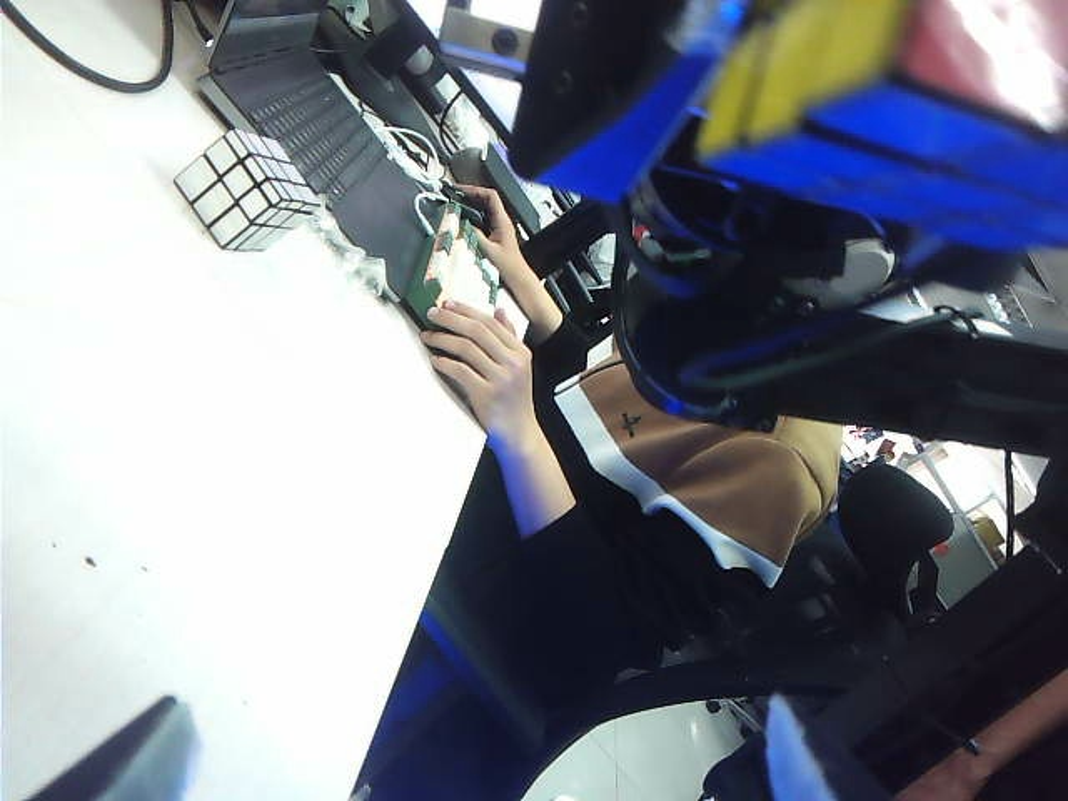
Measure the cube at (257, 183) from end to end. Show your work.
True size ≈ 7.4 cm
Opposite edges: (202, 223), (289, 161)
Apparent size = √((289 − 202)² + (223 − 161)²) = 107 px
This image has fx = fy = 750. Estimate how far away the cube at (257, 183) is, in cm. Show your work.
Depth = focal length × true size ÷ apparent size = 750 × 7.4 ÷ 107 = 51.9 cm
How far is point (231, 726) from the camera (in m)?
0.307
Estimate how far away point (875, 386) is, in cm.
30.2
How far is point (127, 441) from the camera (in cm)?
34.7
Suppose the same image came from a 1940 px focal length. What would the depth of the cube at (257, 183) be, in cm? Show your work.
Depth = focal length × true size ÷ apparent size = 1940 × 7.4 ÷ 107 = 134.2 cm
